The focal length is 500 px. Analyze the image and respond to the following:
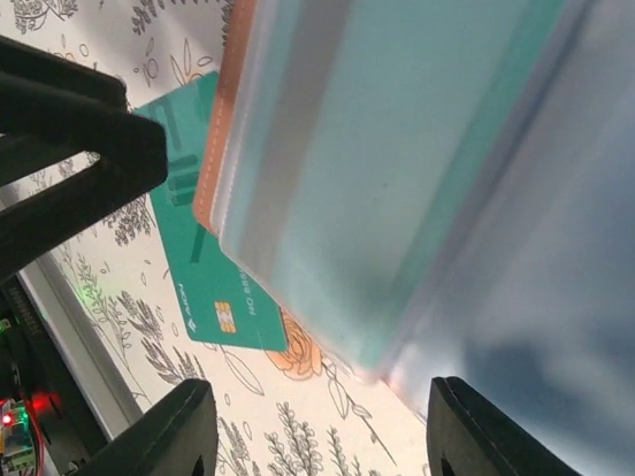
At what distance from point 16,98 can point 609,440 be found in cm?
12.2

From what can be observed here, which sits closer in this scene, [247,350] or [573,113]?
[573,113]

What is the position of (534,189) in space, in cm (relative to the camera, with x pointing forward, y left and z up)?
(8.1, -3.6, 0.8)

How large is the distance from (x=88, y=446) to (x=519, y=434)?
258 millimetres

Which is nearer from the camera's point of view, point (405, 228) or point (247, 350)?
point (405, 228)

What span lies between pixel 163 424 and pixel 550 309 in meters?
0.066

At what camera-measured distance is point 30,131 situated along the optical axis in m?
0.093

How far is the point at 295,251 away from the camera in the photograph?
11.9 centimetres

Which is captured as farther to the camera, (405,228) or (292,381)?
(292,381)

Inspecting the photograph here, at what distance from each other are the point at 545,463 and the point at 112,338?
0.706 ft

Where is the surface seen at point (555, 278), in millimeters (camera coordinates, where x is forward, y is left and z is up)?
(83, -40, -7)

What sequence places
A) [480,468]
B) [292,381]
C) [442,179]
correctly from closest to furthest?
[480,468] → [442,179] → [292,381]

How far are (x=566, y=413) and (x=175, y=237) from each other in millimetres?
133

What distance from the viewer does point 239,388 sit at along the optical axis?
0.174 metres

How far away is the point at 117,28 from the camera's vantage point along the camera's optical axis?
0.544 ft

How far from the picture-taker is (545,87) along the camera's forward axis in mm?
76

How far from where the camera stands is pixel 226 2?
13.1 cm

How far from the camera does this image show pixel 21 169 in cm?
14.1

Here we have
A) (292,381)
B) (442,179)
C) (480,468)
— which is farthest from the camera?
(292,381)

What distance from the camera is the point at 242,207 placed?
0.425 feet

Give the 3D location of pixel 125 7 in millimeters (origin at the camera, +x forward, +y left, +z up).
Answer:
(160, 63, 76)

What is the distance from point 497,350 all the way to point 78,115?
0.094 metres

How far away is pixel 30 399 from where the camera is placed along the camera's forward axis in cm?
29.0
